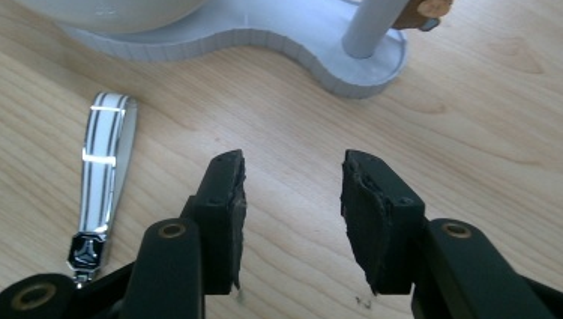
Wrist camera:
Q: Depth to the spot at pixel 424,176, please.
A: Approx. 19.2 cm
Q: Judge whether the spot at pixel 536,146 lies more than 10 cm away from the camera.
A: Yep
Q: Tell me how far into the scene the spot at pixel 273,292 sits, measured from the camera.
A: Approx. 16.7 cm
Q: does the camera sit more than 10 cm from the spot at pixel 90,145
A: Yep
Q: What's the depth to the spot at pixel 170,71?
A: Approx. 19.0 cm
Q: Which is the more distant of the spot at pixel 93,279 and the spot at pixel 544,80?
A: The spot at pixel 544,80
